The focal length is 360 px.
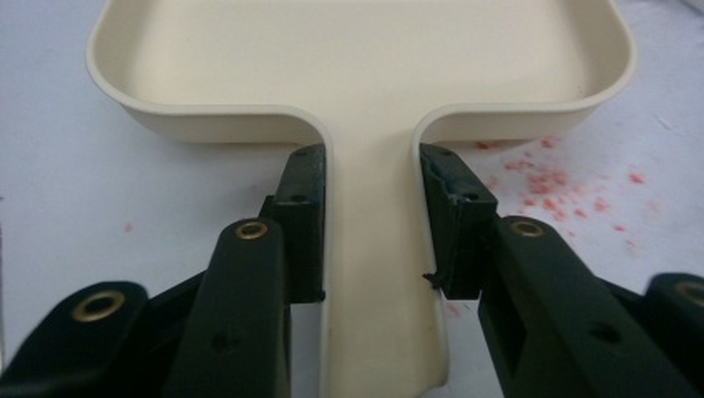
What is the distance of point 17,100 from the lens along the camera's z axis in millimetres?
153

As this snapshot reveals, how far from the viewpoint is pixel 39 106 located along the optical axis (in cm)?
15.0

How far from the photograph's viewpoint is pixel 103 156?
14.0cm

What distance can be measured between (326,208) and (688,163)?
0.135 metres

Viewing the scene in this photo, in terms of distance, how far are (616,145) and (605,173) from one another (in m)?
0.013

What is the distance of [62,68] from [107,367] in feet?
0.541

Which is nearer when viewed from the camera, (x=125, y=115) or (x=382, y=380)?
(x=382, y=380)

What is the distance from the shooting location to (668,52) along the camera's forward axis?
5.77 inches

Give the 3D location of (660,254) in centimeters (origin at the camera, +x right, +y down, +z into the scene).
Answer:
(10.3, 1.9, 11.9)

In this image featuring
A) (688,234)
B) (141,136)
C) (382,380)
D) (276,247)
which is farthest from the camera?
(141,136)

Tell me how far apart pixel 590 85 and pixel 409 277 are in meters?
0.087

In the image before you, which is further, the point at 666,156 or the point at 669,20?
the point at 669,20

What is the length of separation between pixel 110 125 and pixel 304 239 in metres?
0.118

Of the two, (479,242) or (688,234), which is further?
(688,234)

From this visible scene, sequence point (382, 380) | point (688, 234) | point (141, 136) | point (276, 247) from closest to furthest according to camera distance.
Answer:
point (276, 247)
point (382, 380)
point (688, 234)
point (141, 136)

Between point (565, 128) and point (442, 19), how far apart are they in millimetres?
62

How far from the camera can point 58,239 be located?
12.9cm

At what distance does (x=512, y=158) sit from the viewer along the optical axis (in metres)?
0.132

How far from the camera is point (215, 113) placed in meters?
0.096

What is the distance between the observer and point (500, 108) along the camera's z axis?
0.098 meters

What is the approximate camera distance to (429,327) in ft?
0.290

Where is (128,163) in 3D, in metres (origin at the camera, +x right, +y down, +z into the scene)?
(-0.086, -0.014, 0.138)

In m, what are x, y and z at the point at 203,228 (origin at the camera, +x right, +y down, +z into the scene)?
(-0.052, 0.011, 0.128)
